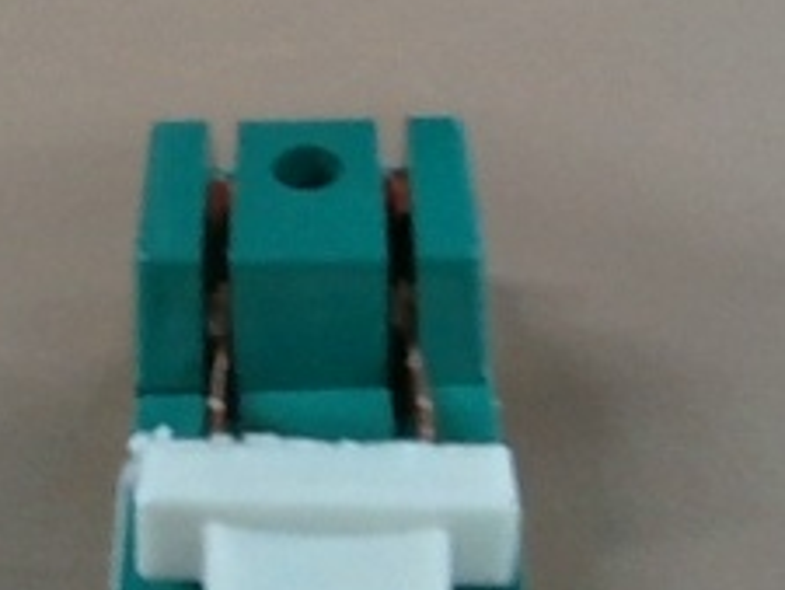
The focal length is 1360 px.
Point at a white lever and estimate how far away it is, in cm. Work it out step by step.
Position in the image: (326, 556)
Endpoints: (135, 548), (519, 559)
Size in pixels = sqrt((519 - 135)^2 + (559 - 548)^2) = 384 px
True size: about 3.8 cm
Distance from the camera = focal length * true size / size in pixels = 1360 * 3.8 / 384 = 13.5 cm
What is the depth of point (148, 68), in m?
0.267
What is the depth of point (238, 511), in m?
0.131
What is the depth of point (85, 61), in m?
0.269
